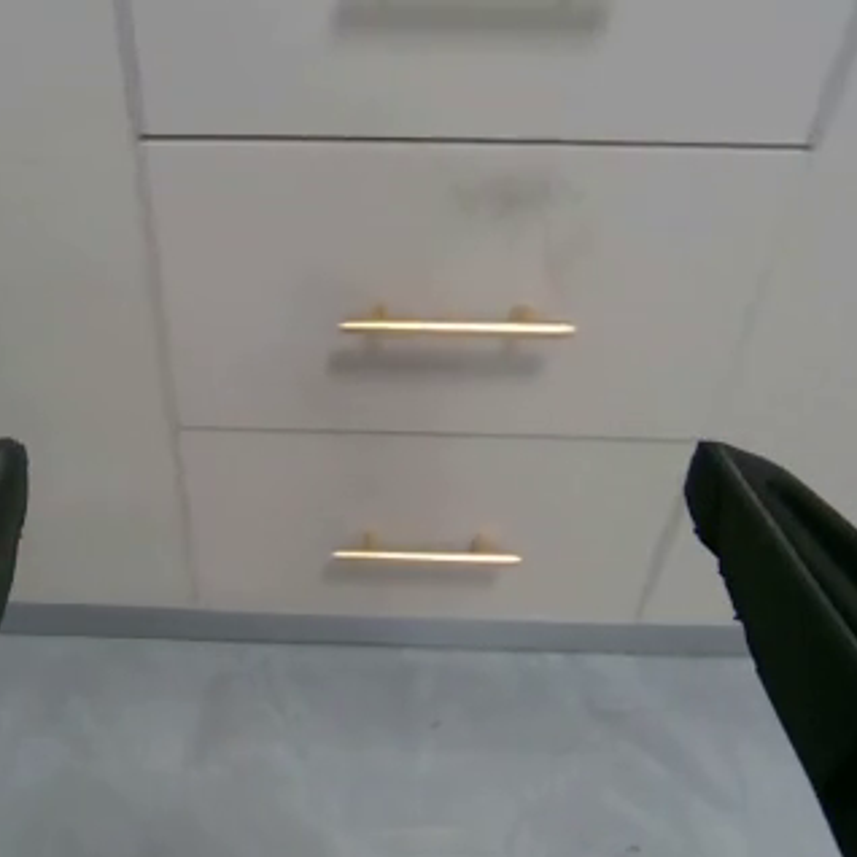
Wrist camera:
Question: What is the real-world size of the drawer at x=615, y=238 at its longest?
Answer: 40.5 cm

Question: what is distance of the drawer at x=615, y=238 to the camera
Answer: 57.7 cm

